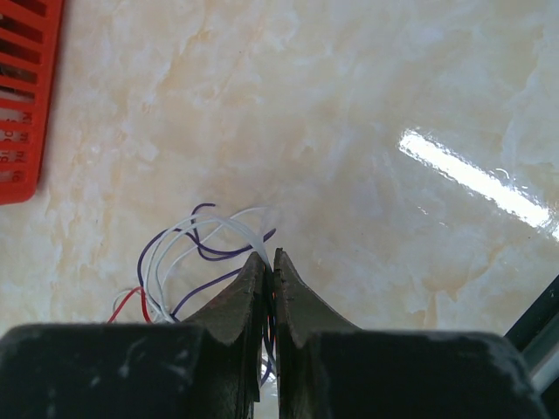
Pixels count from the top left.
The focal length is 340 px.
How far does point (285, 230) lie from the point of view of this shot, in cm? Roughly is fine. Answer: 21 cm, roughly.
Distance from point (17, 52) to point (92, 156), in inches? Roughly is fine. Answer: The distance is about 3 in.
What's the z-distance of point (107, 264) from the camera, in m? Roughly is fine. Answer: Close to 0.26 m.
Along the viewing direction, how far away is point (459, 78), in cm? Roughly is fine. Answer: Estimated at 18 cm.
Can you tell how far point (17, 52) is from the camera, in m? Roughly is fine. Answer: About 0.23 m from the camera.
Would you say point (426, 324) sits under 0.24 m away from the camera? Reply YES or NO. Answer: YES.
